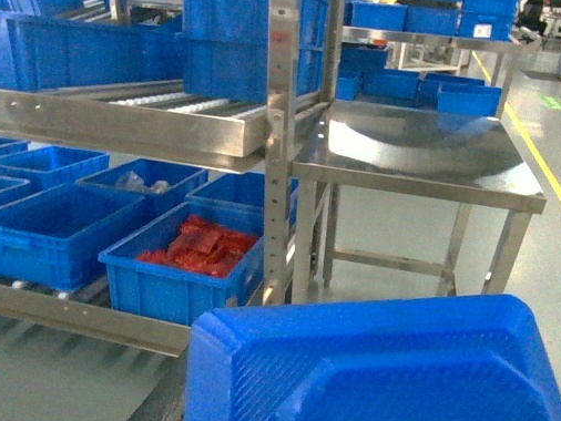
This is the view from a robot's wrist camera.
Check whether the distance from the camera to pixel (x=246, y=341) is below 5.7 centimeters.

no

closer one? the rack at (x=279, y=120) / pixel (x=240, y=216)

Of the rack at (x=279, y=120) and pixel (x=240, y=216), the one in front from the camera's view is the rack at (x=279, y=120).

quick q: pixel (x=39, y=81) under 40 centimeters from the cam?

no

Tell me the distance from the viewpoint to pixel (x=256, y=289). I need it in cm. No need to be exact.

Along the camera's viewing axis, pixel (x=256, y=289) is 129 centimeters out.

